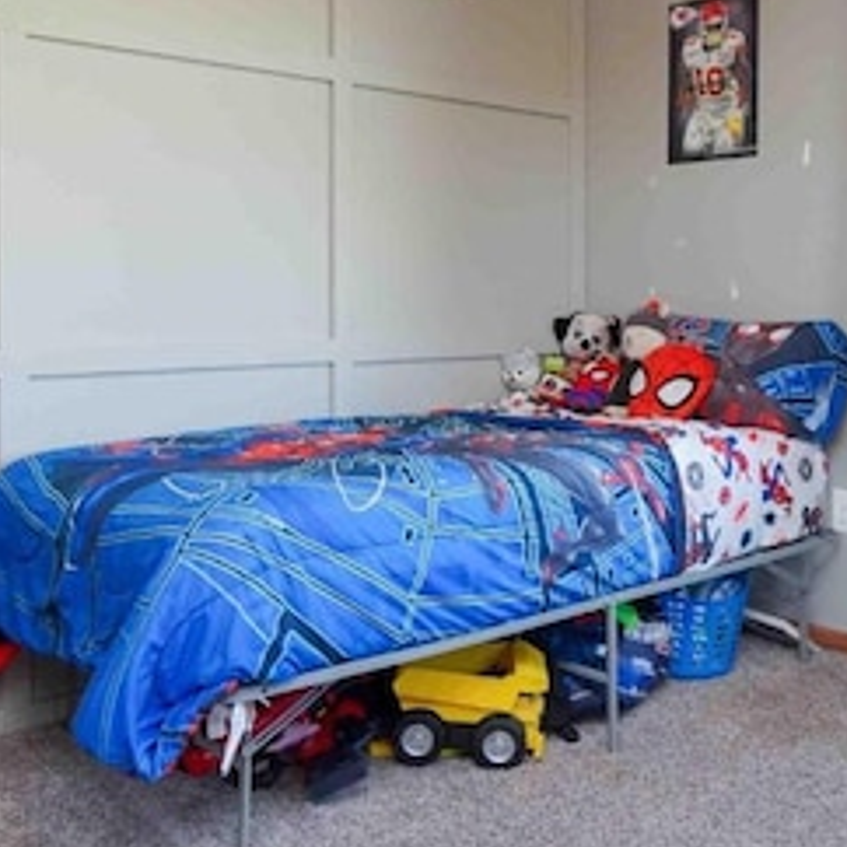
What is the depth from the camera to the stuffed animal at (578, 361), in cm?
360.5
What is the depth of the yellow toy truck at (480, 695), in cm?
256.2
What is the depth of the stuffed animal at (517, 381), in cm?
367.8
